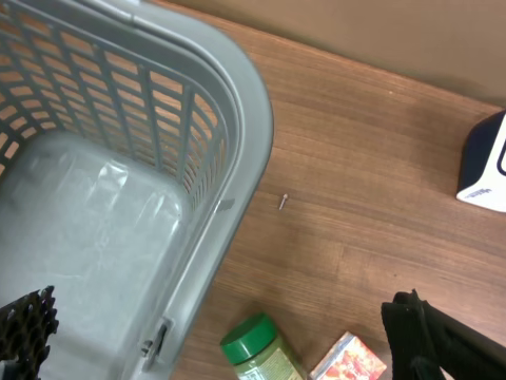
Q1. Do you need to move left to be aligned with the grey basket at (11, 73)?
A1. Yes.

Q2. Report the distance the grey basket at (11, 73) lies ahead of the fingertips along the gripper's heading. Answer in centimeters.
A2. Something like 27.5 centimeters.

